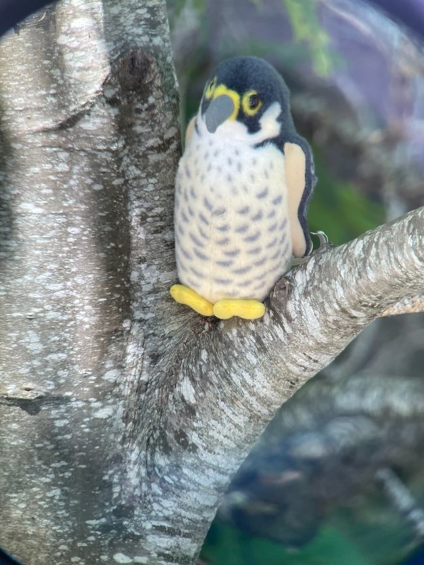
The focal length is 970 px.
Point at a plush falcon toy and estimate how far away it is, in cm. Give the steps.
Location: (241, 193)
Edges: (227, 317), (255, 58)
Span in the image = sqrt((255 - 227)^2 + (317 - 58)^2) = 261 px
Actual span: about 14.0 cm
Depth = focal length * actual span / span in the image = 970 * 14.0 / 261 = 52.0 cm
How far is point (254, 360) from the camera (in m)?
0.554
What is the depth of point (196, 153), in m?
0.528
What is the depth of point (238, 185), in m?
0.519
